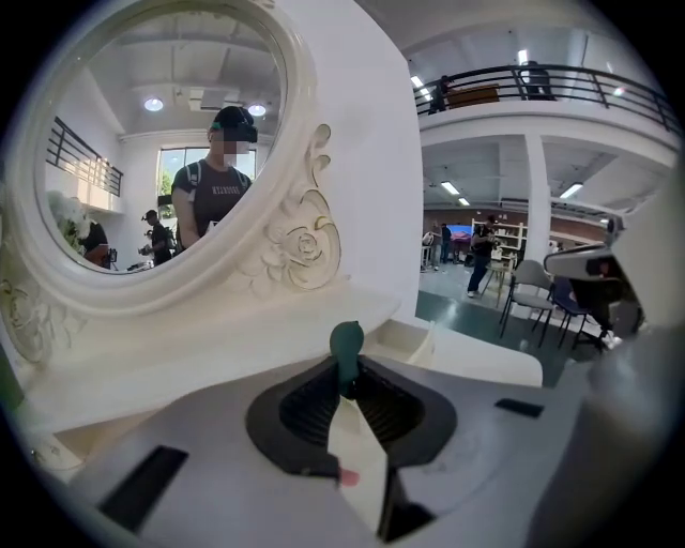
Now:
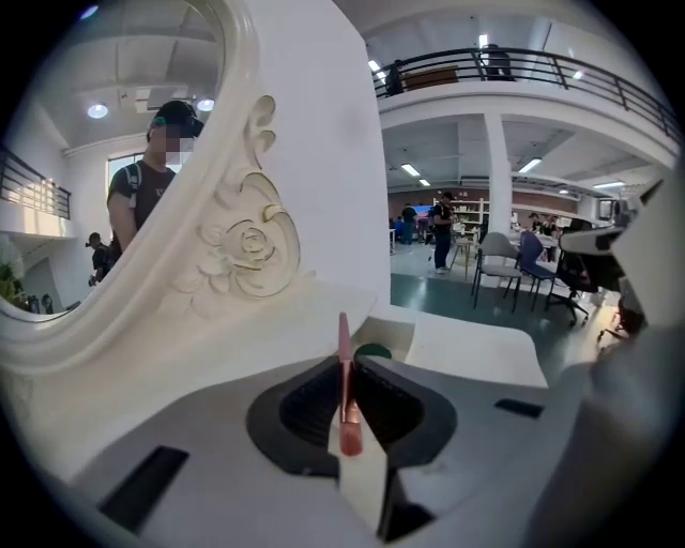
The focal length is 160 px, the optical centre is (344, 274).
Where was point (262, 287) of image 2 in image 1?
[307, 281]
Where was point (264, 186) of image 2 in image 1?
[319, 201]
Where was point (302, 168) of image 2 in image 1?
[348, 187]
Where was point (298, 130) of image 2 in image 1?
[347, 153]
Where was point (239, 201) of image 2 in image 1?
[298, 211]
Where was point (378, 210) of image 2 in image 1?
[413, 226]
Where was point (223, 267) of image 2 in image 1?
[279, 260]
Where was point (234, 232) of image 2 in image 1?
[293, 235]
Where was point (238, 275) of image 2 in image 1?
[290, 269]
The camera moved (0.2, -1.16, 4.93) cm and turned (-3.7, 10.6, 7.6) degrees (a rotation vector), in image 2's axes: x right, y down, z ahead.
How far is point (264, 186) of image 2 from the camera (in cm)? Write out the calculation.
In image 1: (319, 201)
Lens distortion: too large to triangulate
Estimated depth ≈ 19.8 cm
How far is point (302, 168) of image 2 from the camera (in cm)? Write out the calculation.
In image 1: (348, 187)
Lens distortion: too large to triangulate
Estimated depth ≈ 27.8 cm
